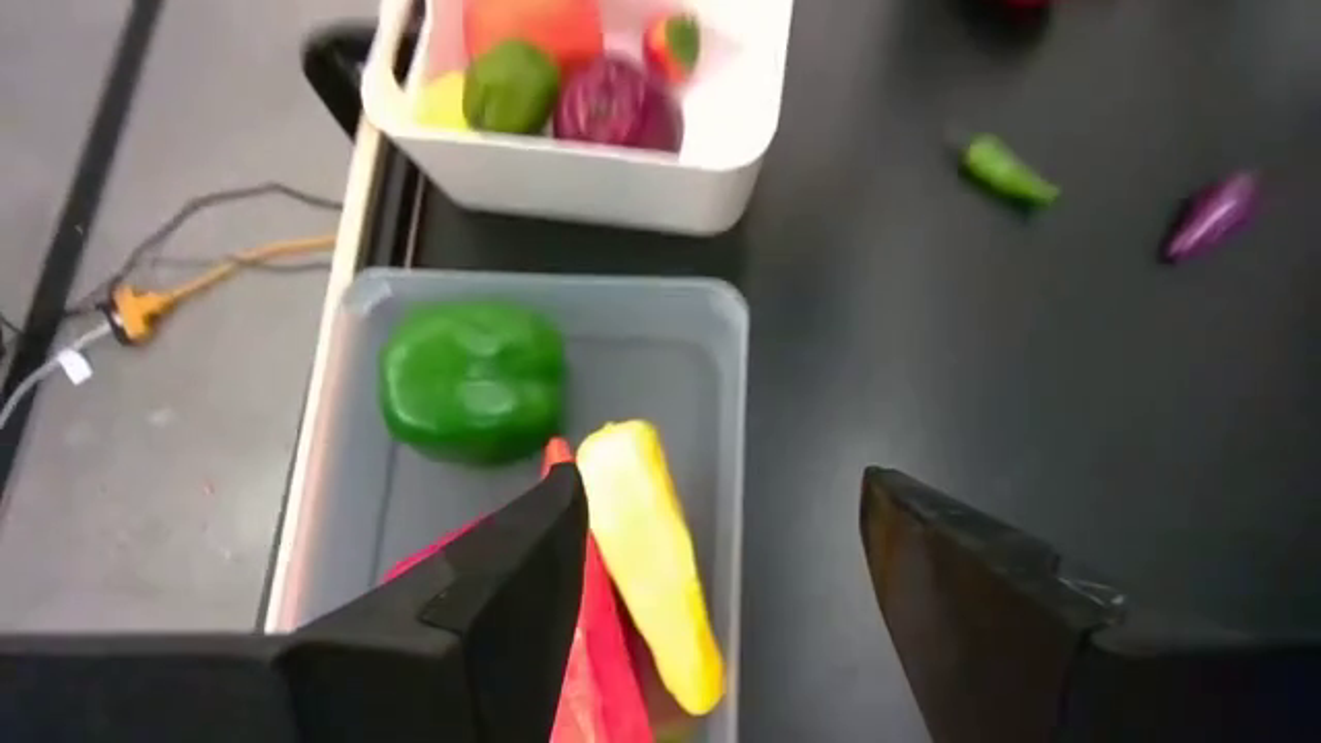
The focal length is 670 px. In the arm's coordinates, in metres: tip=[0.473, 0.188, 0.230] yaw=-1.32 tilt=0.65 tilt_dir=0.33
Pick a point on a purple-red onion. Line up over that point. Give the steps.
Purple-red onion: pixel (626, 102)
Going straight down, the gripper lands at: (719, 552)
Error right in the image ≈ -0.036 m
Error up in the image ≈ 0.196 m
Image right, in the arm's axes = (cos(yaw), sin(yaw)) = (cos(-1.32), sin(-1.32)) = (0.248, -0.969)
Image up, in the arm's axes = (-sin(yaw), cos(yaw)) = (0.969, 0.248)
Move = error right · image right + error up · image up = -0.036 · (0.248, -0.969) + 0.196 · (0.969, 0.248) = (0.181, 0.083) m
Target = tip + move = (0.473, 0.188) + (0.181, 0.083) = (0.654, 0.271) m
Length of the move = √(0.181² + 0.083²) = 0.199 m
Lined up before moving (within 0.02 m)? 0.199 ≥ 0.02, so no
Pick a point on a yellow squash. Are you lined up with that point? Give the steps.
Yellow squash: pixel (651, 558)
Going straight down, the gripper lands at: (719, 552)
Error right in the image ≈ -0.027 m
Error up in the image ≈ -0.003 m
Image right, in the arm's axes = (cos(yaw), sin(yaw)) = (cos(-1.32), sin(-1.32)) = (0.248, -0.969)
Image up, in the arm's axes = (-sin(yaw), cos(yaw)) = (0.969, 0.248)
Move = error right · image right + error up · image up = -0.027 · (0.248, -0.969) + (-0.003) · (0.969, 0.248) = (-0.010, 0.025) m
Target = tip + move = (0.473, 0.188) + (-0.010, 0.025) = (0.463, 0.213) m
Length of the move = √((-0.010)² + 0.025²) = 0.027 m
Lined up (within 0.02 m)? 0.027 ≥ 0.02, so no
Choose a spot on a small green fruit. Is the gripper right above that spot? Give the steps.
Small green fruit: pixel (508, 83)
Going straight down, the gripper lands at: (719, 552)
Error right in the image ≈ -0.090 m
Error up in the image ≈ 0.206 m
Image right, in the arm's axes = (cos(yaw), sin(yaw)) = (cos(-1.32), sin(-1.32)) = (0.248, -0.969)
Image up, in the arm's axes = (-sin(yaw), cos(yaw)) = (0.969, 0.248)
Move = error right · image right + error up · image up = -0.090 · (0.248, -0.969) + 0.206 · (0.969, 0.248) = (0.177, 0.138) m
Target = tip + move = (0.473, 0.188) + (0.177, 0.138) = (0.650, 0.326) m
Length of the move = √(0.177² + 0.138²) = 0.224 m
Lined up (within 0.02 m)? 0.224 ≥ 0.02, so no
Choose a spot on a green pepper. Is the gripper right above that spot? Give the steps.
Green pepper: pixel (473, 380)
Going straight down, the gripper lands at: (719, 552)
Error right in the image ≈ -0.102 m
Error up in the image ≈ 0.069 m
Image right, in the arm's axes = (cos(yaw), sin(yaw)) = (cos(-1.32), sin(-1.32)) = (0.248, -0.969)
Image up, in the arm's axes = (-sin(yaw), cos(yaw)) = (0.969, 0.248)
Move = error right · image right + error up · image up = -0.102 · (0.248, -0.969) + 0.069 · (0.969, 0.248) = (0.042, 0.116) m
Target = tip + move = (0.473, 0.188) + (0.042, 0.116) = (0.515, 0.304) m
Length of the move = √(0.042² + 0.116²) = 0.123 m
Lined up (within 0.02 m)? 0.123 ≥ 0.02, so no
